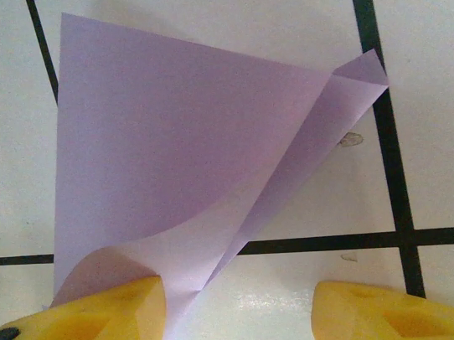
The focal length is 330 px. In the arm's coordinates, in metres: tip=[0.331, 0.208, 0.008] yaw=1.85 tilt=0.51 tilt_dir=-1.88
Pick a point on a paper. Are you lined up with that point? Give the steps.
Paper: pixel (188, 141)
Spot straight below the gripper: (242, 293)
Offset right in the image ≈ -0.013 m
Offset up in the image ≈ 0.042 m
Image right, in the arm's axes = (cos(yaw), sin(yaw)) = (cos(1.85), sin(1.85)) = (-0.276, 0.961)
Image up, in the arm's axes = (-sin(yaw), cos(yaw)) = (-0.961, -0.276)
Move = offset right × image right + offset up × image up = -0.013 × (-0.276, 0.961) + 0.042 × (-0.961, -0.276) = (-0.037, -0.024) m
New position = tip + move = (0.331, 0.208) + (-0.037, -0.024) = (0.294, 0.184) m
Distance to move = √((-0.037)² + (-0.024)²) = 0.044 m
Lined up (within 0.02 m)? 0.044 ≥ 0.02, so no
